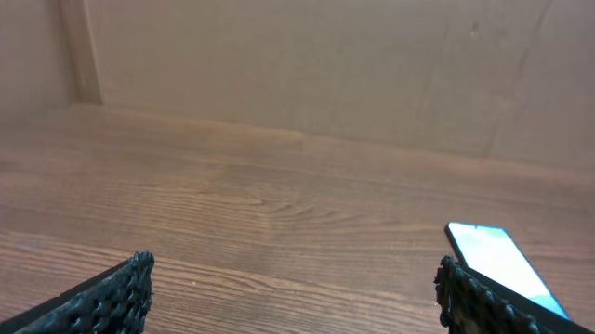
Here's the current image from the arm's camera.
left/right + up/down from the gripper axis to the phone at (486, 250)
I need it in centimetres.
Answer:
Right: 22cm / down: 17cm.
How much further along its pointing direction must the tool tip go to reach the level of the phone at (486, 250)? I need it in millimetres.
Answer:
Approx. 200mm.
